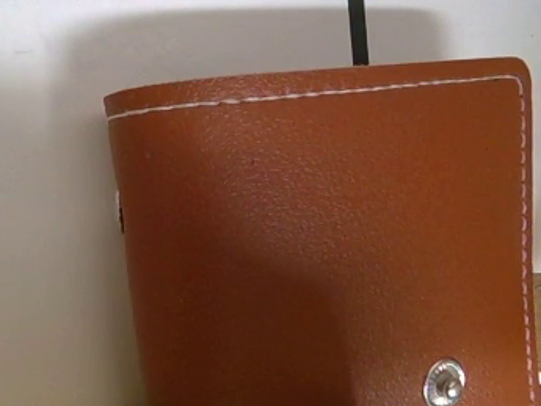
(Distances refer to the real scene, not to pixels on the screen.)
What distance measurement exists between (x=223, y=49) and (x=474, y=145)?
0.142ft

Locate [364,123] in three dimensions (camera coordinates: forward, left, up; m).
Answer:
(0.090, -0.013, 0.011)

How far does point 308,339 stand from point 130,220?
0.030 meters

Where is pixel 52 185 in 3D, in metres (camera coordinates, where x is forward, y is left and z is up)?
(0.086, 0.031, 0.002)

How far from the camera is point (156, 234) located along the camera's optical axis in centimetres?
7.9

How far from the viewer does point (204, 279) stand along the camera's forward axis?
0.080m

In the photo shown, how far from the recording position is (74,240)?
0.088m

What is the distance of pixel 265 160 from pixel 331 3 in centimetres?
4.4

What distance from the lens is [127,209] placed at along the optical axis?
8.2 centimetres

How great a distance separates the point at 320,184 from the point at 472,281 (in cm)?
3.5

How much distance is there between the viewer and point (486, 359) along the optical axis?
0.105m

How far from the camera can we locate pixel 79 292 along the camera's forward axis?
0.088 m

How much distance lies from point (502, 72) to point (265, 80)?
0.045 m

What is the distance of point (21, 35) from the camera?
84 millimetres

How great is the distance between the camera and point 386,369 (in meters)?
0.094

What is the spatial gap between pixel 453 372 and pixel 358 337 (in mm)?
21

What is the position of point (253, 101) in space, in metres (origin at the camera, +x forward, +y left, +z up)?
(0.082, 0.002, 0.013)

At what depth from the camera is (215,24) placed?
0.328ft
